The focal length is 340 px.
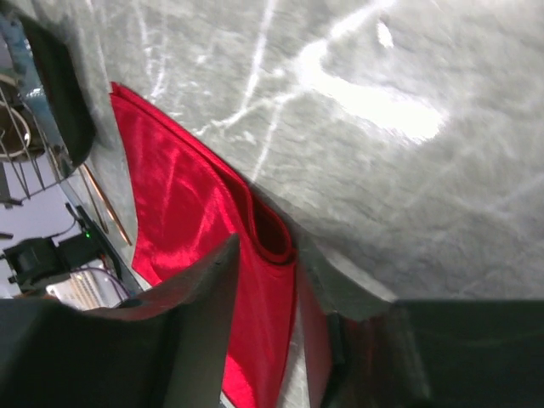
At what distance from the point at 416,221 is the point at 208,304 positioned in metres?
0.075

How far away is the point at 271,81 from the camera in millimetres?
141

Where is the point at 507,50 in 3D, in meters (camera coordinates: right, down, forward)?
(0.054, -0.036, 0.078)

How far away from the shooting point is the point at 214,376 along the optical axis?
0.090 m

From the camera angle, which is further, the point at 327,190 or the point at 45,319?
the point at 327,190

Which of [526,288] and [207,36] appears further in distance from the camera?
[207,36]

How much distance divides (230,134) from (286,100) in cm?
5.0

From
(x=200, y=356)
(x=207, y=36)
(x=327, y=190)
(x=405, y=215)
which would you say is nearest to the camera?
(x=200, y=356)

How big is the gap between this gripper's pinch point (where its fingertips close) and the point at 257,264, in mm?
49

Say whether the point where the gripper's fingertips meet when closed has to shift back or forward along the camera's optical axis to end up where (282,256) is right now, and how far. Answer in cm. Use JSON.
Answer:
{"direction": "forward", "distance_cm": 2.3}

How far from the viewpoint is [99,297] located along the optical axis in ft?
3.600

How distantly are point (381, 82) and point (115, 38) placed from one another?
224mm

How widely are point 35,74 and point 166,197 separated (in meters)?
0.299

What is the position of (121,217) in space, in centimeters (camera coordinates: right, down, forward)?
(-21.4, 2.1, 45.4)

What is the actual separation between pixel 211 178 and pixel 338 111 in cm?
10.6

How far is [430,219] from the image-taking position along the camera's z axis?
11.0 cm

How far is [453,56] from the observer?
3.43 inches

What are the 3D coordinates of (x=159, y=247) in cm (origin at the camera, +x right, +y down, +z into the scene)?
(-12.6, 4.8, 35.2)

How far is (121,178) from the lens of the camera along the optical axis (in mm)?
377

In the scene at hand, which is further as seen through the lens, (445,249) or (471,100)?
(445,249)

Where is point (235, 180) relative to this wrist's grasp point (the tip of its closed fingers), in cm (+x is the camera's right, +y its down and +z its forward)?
(-1.8, -3.0, 3.8)

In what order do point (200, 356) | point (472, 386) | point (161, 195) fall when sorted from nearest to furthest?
point (472, 386) < point (200, 356) < point (161, 195)

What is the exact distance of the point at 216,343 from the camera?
0.296 feet

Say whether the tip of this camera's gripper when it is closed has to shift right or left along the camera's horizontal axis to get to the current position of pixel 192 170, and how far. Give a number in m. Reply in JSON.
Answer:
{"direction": "left", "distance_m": 0.052}

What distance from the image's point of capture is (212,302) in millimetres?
84

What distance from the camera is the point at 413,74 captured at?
9.7cm

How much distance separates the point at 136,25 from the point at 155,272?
0.267 meters
